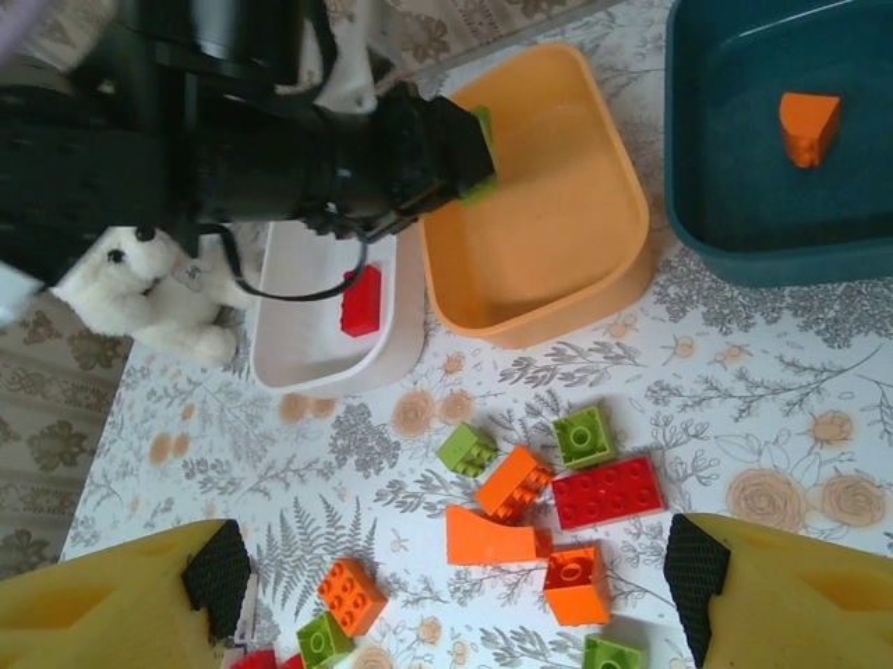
In this image, is the small orange brick at [352, 595] narrower than 60 mm? Answer yes or no.
yes
Work out how far the small orange brick at [352, 595] is from the camera's viewpoint. (Unit: millimeters)
400
